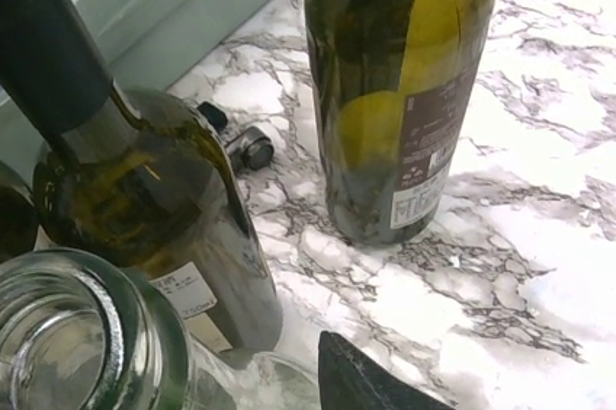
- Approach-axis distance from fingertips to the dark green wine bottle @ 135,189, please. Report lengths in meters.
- About 0.057 m along the axis.
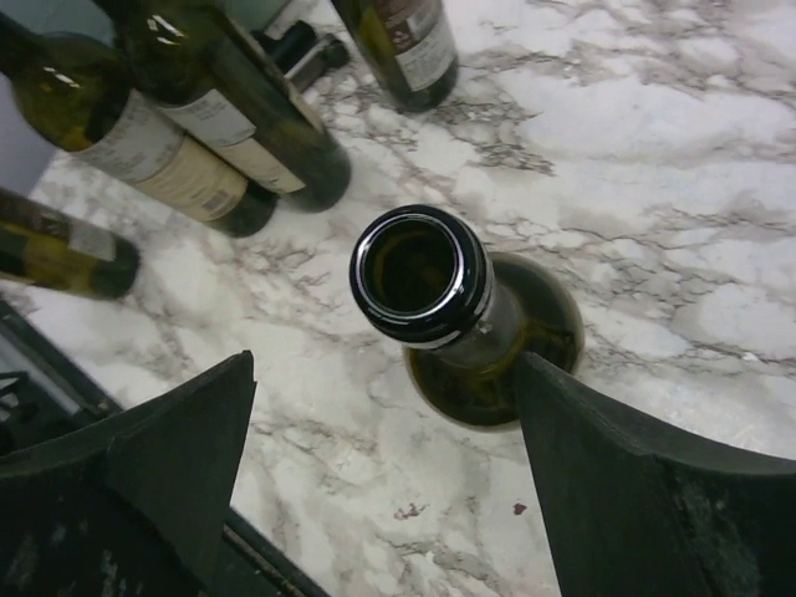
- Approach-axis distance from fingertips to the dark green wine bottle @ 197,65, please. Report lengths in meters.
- About 0.198 m along the axis.
